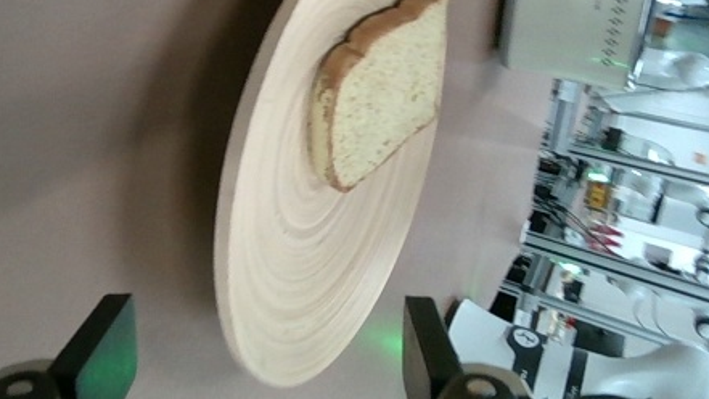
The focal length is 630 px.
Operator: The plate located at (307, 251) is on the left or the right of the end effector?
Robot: Right.
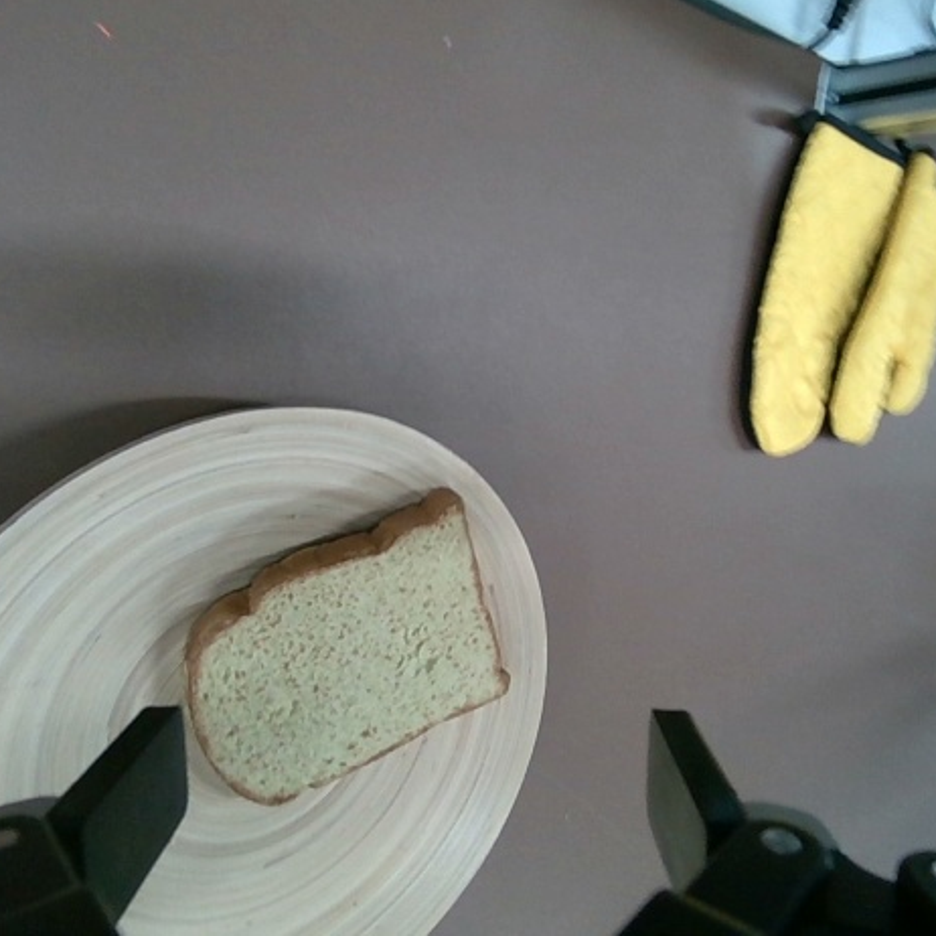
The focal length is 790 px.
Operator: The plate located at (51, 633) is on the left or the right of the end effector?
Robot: Left.
